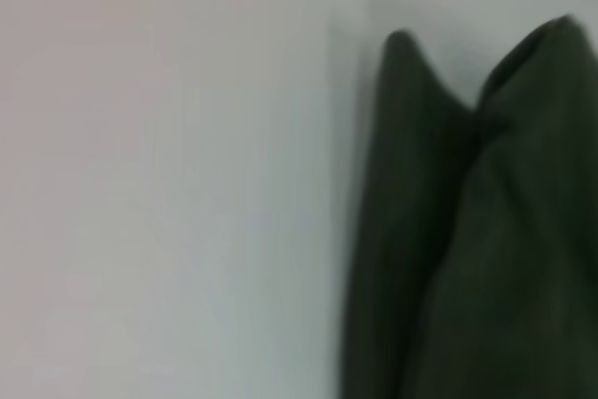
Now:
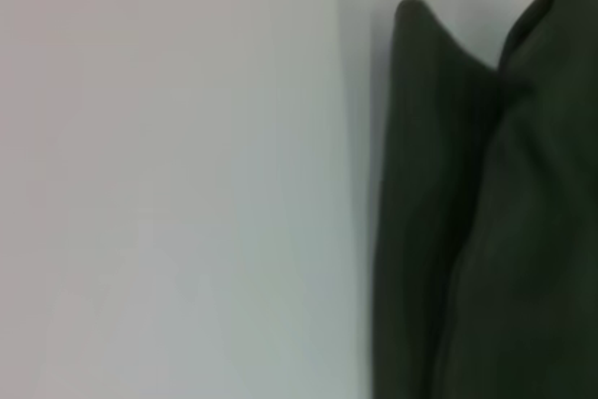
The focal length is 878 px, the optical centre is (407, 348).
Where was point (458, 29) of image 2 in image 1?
[441, 66]
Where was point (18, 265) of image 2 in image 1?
out of view
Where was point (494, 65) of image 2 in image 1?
[473, 106]
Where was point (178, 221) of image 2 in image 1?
[160, 214]
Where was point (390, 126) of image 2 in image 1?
[374, 147]
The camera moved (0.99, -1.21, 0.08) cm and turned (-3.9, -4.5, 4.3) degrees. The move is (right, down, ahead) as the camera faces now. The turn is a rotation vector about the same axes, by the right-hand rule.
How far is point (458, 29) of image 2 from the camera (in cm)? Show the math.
In image 1: (441, 66)
Lens distortion: small
With the camera's turn undone = (441, 66) rotated by (3.9, 4.5, -4.3) degrees = (488, -8)
Parallax in y = -8 − 29 = -37 px
Pixels from centre = -8 − 348 = -356 px
Depth = (focal length × move down − pixels from centre × move ahead) / parallax = (878 × (-1.21) − (-356) × 0.08) / (-37) = (-1062.38 − (-28.48)) / (-37) = -1033.9 / (-37) = 27.9 cm
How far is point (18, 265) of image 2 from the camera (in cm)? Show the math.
In image 1: out of view, so can't triangulate
Estimated depth ≈ 18.9 cm
